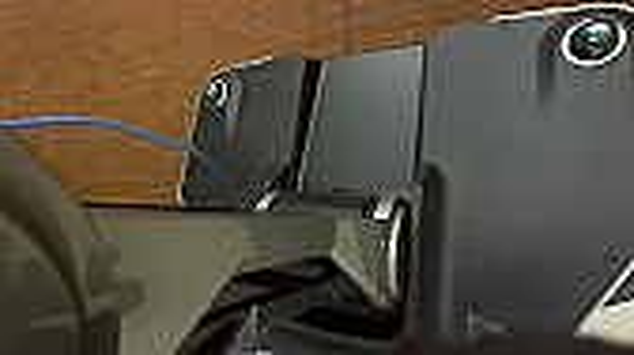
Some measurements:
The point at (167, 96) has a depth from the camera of 107.8cm.
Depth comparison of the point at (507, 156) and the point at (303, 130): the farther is the point at (303, 130).
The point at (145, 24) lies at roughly 117.3cm from the camera.
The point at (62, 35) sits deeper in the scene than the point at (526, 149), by 103.0cm.
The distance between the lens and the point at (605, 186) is 34.6cm.
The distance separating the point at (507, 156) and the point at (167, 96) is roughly 100.1cm.
